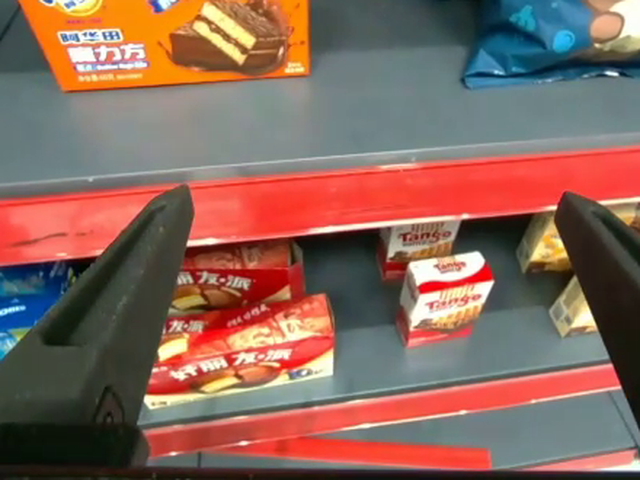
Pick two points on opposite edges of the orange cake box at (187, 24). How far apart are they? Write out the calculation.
Real span ~ 16.9 cm
Edges: (29, 24), (309, 24)
Span in pixels = 309 - 29 = 280 px
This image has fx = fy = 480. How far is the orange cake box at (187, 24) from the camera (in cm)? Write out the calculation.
Depth = focal length * real span / span in pixels = 480 * 16.9 / 280 = 29.0 cm
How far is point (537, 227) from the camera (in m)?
0.65
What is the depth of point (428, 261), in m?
0.56
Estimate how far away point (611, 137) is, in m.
0.30
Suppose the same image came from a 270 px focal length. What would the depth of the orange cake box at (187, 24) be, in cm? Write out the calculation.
Depth = focal length * real span / span in pixels = 270 * 16.9 / 280 = 16.3 cm
